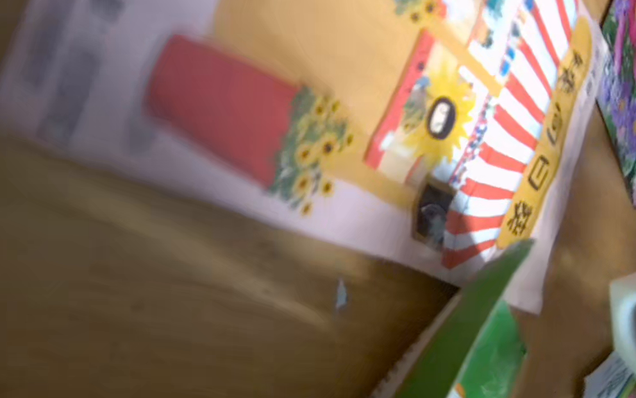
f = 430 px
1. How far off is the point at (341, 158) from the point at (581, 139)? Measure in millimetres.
134 mm
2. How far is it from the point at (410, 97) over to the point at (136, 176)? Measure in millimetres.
68 mm
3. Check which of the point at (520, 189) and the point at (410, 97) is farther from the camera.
the point at (520, 189)
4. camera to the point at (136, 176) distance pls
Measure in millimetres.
80 mm
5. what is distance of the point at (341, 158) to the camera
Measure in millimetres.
103 mm
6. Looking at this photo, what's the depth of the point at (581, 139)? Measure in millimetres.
176 mm
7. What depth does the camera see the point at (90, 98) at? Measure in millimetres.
75 mm
